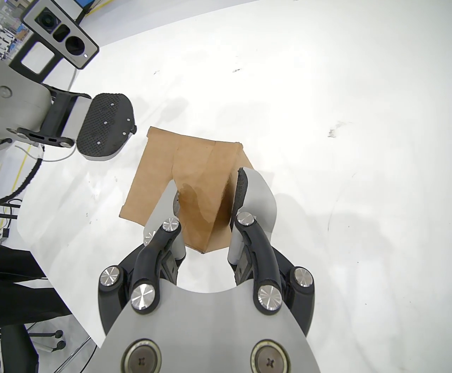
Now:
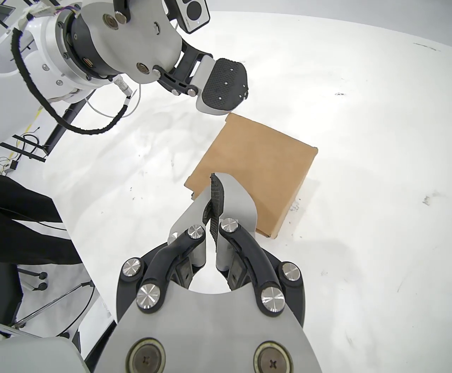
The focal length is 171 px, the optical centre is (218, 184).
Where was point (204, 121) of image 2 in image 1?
[138, 138]
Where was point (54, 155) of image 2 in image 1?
[27, 209]
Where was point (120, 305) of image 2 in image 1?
on the gripper
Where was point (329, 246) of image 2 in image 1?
hidden
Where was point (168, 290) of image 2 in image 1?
on the gripper
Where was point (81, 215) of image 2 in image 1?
[54, 257]
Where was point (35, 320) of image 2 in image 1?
out of view
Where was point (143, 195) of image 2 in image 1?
[98, 221]
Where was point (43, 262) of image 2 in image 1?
[47, 317]
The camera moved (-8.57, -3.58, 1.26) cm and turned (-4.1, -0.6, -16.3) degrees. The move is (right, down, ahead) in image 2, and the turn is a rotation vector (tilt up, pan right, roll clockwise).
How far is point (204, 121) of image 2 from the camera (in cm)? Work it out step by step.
In image 1: (138, 138)
Lens distortion: small
Without the rotation = (138, 138) rotated by (4.1, 0.6, 16.3) degrees = (156, 104)
Disparity in x = 156 − 204 = -48 px
Pixels from centre = 156 − 218 = -62 px
Depth = (focal length × move right − pixels from centre × move ahead) ÷ disparity = (171 × (-8.57) − (-62) × 1.26) ÷ (-48) = (-1465.47 − (-78.12)) ÷ (-48) = -1387.35 ÷ (-48) = 28.9 cm
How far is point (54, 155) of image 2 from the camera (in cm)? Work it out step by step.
In image 1: (27, 209)
Lens distortion: too large to triangulate
Depth ≈ 44.5 cm
